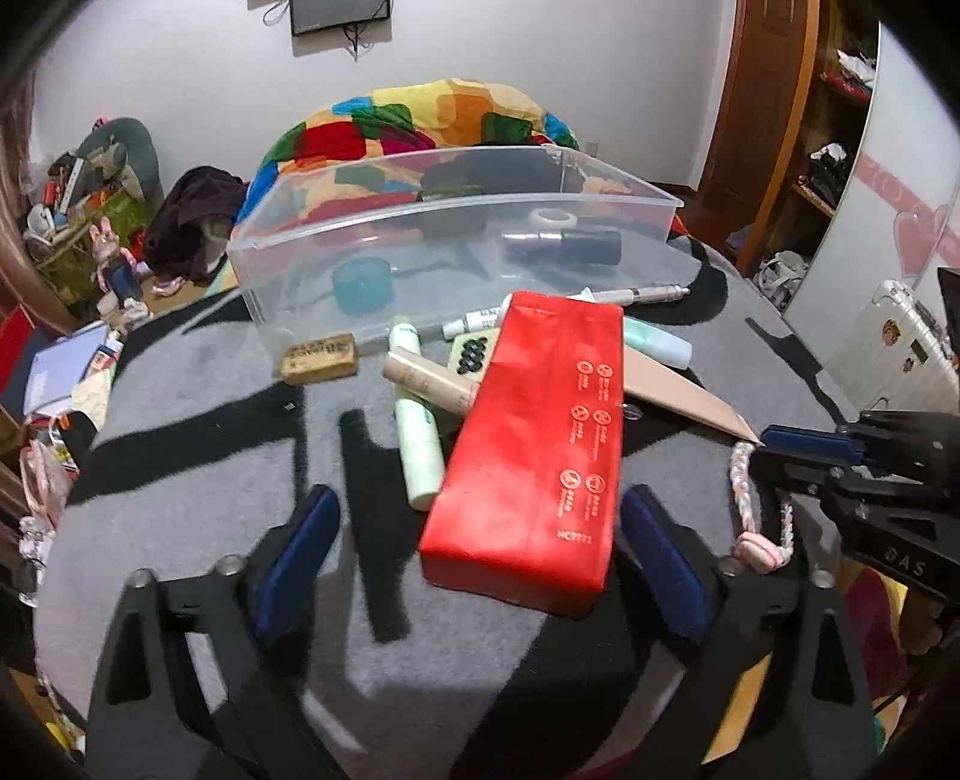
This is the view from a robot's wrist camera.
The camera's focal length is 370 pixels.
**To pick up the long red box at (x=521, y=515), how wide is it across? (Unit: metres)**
Maybe 0.049 metres.

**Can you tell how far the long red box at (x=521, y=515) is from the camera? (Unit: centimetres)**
Estimated at 9.7 centimetres.

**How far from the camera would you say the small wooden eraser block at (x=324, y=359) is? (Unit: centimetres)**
Approximately 17.5 centimetres.

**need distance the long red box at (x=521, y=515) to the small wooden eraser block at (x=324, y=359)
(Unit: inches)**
Close to 5.1 inches.

